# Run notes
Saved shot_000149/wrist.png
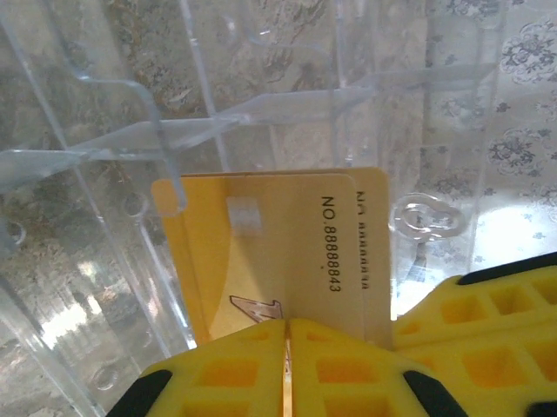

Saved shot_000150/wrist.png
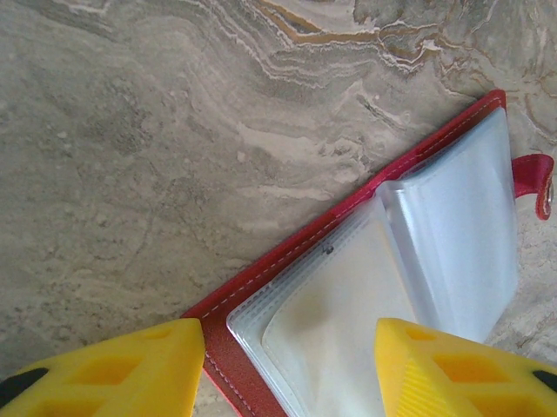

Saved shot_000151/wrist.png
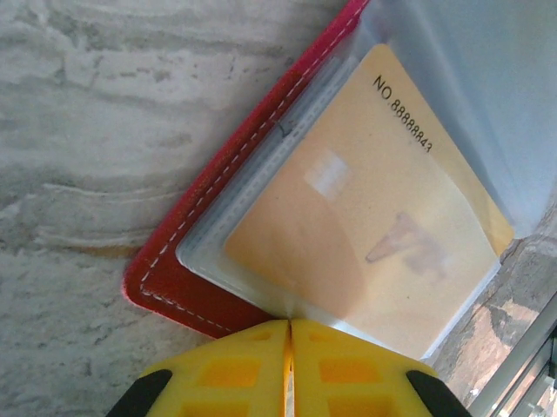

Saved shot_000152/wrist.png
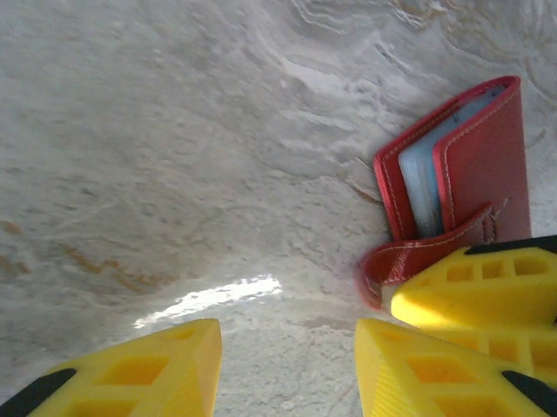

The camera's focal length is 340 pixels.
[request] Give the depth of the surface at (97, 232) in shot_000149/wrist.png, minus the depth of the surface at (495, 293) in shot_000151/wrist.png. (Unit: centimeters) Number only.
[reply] -7.3
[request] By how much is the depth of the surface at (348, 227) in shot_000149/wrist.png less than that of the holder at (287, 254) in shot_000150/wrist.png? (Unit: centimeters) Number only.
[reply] 3.0
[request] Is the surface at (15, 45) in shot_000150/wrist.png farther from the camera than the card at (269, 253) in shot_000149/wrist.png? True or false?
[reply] False.
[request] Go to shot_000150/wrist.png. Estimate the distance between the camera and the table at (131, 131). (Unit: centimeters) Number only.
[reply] 7.7
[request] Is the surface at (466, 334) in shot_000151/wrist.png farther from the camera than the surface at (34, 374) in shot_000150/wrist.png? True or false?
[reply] True.
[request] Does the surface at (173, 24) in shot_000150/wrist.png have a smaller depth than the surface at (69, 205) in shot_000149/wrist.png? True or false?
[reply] True.
